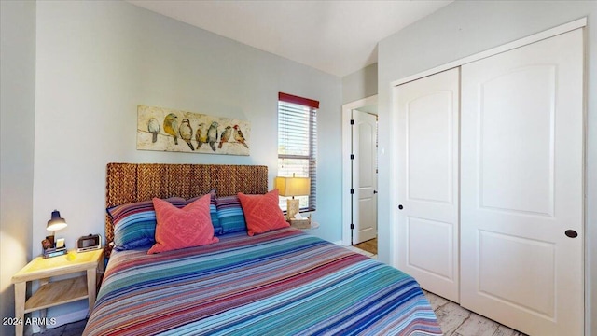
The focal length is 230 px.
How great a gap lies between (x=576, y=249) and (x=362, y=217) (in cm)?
263

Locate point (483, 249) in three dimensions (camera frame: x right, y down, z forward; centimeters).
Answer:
(163, 72, 204)

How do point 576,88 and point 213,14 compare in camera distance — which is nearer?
point 576,88

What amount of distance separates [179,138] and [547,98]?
3141 millimetres

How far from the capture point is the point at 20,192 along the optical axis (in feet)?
5.47

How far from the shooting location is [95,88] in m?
2.02

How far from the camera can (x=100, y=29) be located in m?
2.04

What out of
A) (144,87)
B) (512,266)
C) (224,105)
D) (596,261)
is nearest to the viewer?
(596,261)

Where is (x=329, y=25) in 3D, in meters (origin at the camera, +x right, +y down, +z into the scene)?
(0.34, -1.56, 2.54)

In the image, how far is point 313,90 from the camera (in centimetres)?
359

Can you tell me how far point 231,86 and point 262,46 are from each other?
68 cm

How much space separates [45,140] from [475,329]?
3765mm

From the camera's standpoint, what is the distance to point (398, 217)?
2.71 meters

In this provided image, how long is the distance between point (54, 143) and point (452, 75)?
3.55 m

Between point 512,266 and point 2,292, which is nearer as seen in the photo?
point 2,292

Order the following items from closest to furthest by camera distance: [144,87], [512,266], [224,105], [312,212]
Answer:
[512,266] → [144,87] → [224,105] → [312,212]

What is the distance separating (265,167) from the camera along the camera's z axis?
9.86 feet

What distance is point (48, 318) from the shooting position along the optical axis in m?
1.84

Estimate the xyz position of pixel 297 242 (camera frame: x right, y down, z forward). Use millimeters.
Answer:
(-11, 592, 1851)

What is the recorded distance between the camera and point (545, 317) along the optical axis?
5.62ft

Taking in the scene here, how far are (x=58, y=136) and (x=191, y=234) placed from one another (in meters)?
1.38

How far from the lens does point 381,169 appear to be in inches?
111
